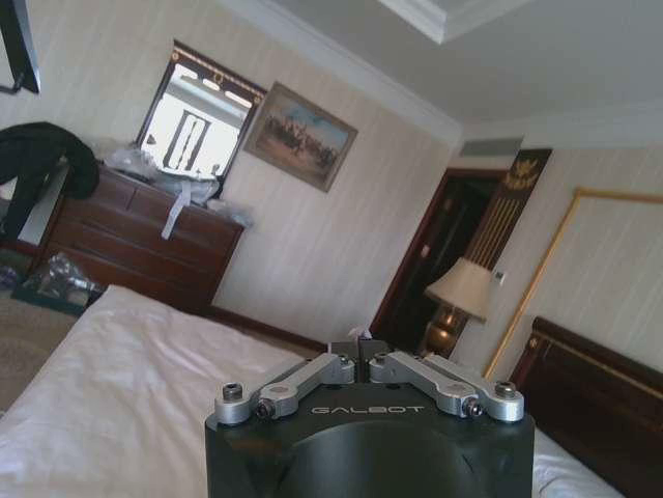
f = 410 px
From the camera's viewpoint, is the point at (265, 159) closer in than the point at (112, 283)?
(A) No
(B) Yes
A
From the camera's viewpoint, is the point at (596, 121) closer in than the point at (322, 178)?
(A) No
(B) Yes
B
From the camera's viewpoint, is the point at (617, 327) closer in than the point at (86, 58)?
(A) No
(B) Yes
B
